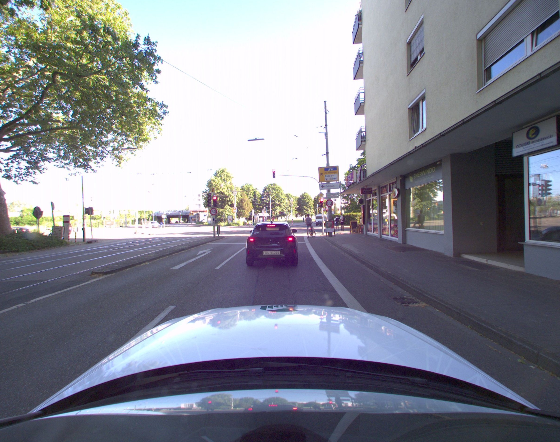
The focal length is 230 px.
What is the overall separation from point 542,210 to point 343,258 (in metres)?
4.97

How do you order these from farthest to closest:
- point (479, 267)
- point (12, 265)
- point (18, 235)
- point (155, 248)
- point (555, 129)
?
point (18, 235) > point (155, 248) > point (12, 265) > point (479, 267) > point (555, 129)

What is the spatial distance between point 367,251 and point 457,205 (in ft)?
10.6

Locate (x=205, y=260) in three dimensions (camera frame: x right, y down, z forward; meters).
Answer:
(-2.80, 1.45, 8.44)

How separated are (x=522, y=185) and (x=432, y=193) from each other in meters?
4.42

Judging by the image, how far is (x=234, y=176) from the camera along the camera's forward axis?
203 ft

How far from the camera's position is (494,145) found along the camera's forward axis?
23.8 feet

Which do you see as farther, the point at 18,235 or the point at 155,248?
the point at 18,235

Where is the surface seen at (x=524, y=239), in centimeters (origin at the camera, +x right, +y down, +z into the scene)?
(534, 39, 507)

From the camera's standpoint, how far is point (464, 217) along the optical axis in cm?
713

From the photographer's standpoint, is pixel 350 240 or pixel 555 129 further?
pixel 350 240

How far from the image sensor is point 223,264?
764 cm

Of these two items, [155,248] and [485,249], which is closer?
[485,249]

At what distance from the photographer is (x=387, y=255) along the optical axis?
785 cm

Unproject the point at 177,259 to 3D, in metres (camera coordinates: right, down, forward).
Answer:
(-3.93, 1.46, 8.62)

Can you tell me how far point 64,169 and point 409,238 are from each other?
2712cm

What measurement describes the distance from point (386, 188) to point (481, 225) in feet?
19.8

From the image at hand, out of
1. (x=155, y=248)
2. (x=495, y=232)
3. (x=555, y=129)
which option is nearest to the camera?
(x=555, y=129)

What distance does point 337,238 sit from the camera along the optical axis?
48.6 feet

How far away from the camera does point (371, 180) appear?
1198 cm

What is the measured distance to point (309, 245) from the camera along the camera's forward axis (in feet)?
41.5

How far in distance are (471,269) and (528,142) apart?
2885 mm

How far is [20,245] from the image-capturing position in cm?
1312
